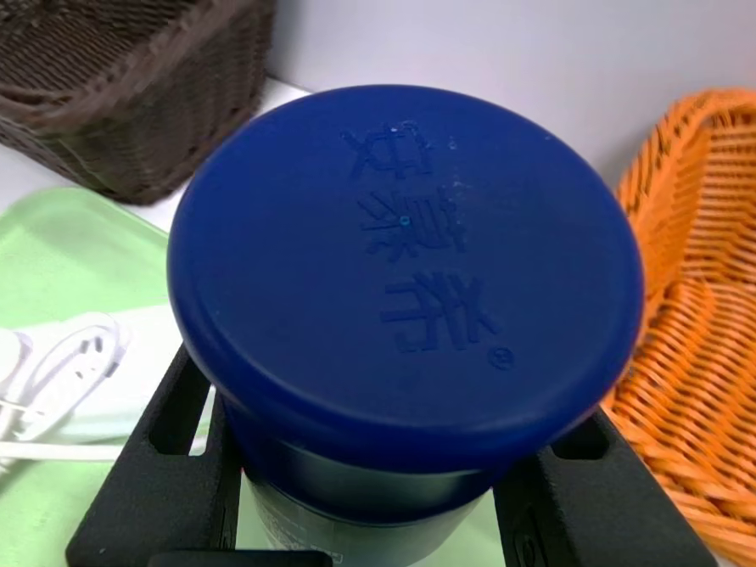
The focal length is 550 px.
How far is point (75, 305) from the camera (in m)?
0.300
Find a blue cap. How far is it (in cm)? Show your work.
Pixel: (407, 274)
Endpoints: (168, 250), (640, 307)
Size in pixels = √((640 − 168)² + (307 − 250)²) = 475 px
Actual size ≈ 5.3 cm
Distance = focal length × actual size / size in pixels = 550 × 5.3 / 475 = 6.1 cm
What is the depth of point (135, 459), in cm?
7.6
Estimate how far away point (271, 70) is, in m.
0.414
